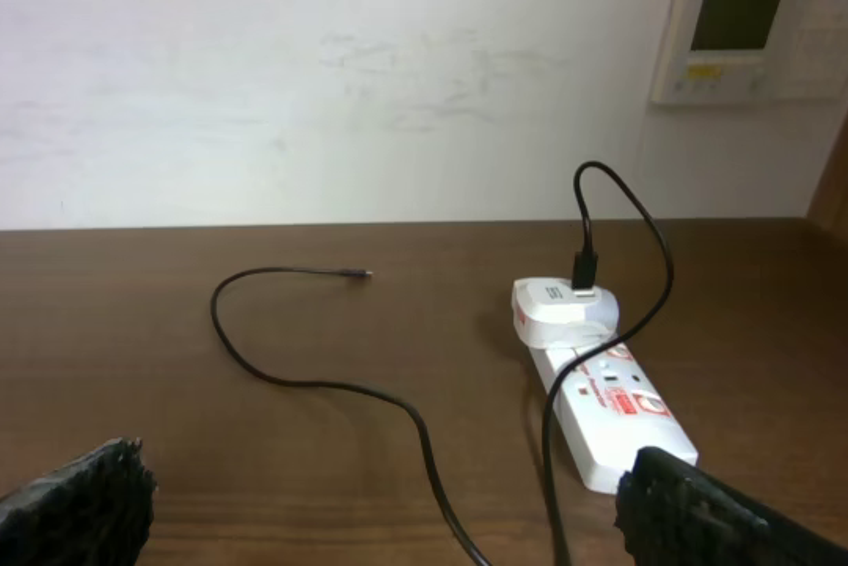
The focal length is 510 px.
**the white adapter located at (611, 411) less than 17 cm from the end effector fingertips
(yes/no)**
No

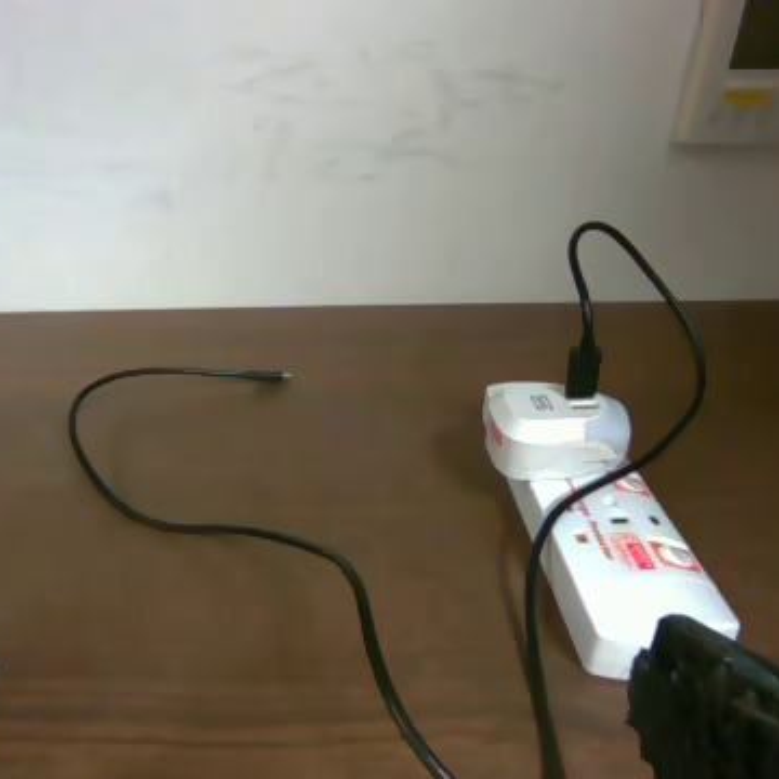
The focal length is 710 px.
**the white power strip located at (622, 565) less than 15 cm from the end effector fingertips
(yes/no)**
No

